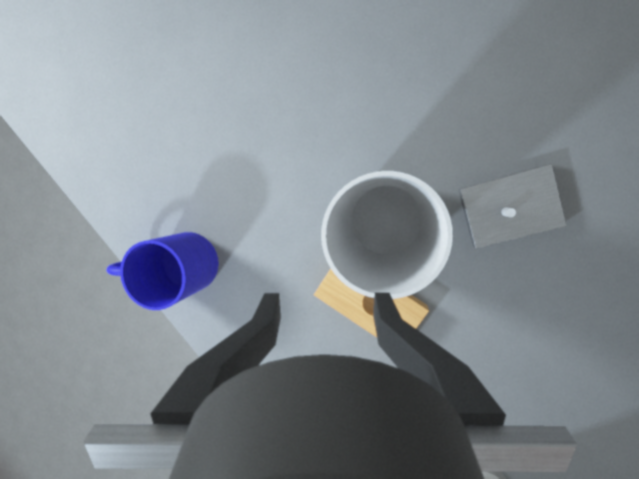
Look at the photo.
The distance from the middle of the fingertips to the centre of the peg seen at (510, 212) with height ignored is 0.145 m.
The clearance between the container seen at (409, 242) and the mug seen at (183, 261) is 0.161 m.
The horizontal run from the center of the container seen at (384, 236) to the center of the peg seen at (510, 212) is 0.120 m.
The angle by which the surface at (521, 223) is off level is 0°.
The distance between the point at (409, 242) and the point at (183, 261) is 0.242 m.
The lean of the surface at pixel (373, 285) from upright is 1°.
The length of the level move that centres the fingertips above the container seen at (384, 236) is 0.027 m.
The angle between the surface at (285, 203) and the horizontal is 0°.
